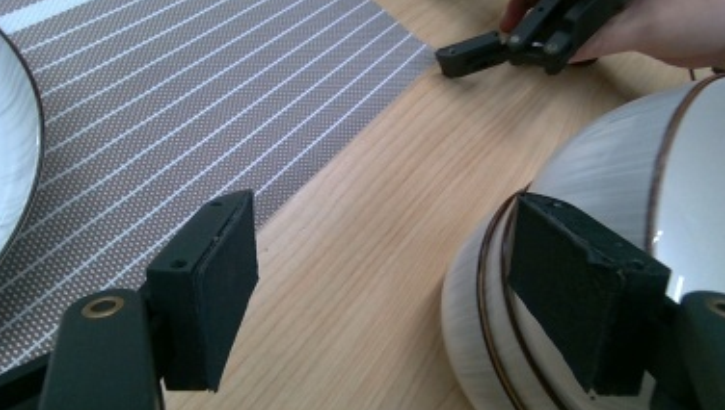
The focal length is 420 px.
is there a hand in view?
yep, at the top right
Guess how far the point at (471, 368) is from the lens.
Around 15.5 cm
What's the distance to the point at (62, 158) from the camera position?
Around 17.8 cm
Please report how much more distance separates the camera from the point at (384, 102) than from the point at (317, 395).
Around 7.8 cm
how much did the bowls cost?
the photo can't tell you what they cost.
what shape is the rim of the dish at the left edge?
it's curved, like part of a circle.
